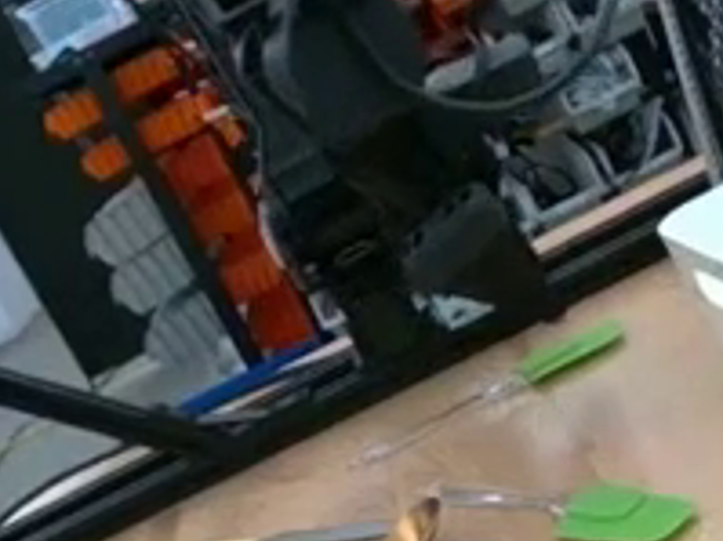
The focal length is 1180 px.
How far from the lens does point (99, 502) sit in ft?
2.543

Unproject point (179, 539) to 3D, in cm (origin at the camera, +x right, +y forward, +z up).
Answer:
(-11.1, 69.6, -16.3)

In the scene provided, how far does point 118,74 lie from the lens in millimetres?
2782

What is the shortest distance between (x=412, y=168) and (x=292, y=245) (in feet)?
0.573

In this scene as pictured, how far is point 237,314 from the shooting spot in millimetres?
2909

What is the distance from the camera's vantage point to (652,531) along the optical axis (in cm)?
45.7

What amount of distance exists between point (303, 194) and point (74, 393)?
20.1cm

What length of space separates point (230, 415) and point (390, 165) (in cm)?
28.4

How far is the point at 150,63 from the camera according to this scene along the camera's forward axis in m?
2.779

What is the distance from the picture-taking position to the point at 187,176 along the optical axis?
9.315ft

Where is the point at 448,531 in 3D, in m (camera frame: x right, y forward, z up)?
(0.041, 0.548, -0.124)

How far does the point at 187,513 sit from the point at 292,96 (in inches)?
12.66

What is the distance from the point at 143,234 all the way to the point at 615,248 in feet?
7.387

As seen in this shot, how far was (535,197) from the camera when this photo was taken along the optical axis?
2.479 m

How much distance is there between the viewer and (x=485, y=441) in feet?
2.052

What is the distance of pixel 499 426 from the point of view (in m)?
0.634

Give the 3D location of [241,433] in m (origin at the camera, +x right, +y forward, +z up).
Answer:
(-0.079, 0.759, -0.108)
